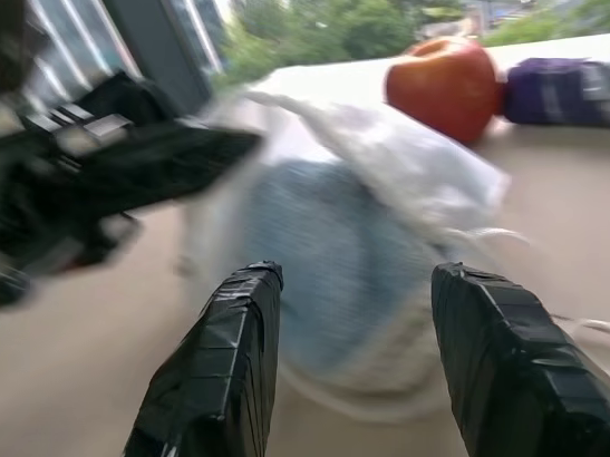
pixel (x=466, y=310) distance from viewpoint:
0.076 m.
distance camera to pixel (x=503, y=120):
0.399 m.
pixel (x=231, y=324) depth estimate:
0.068 m.
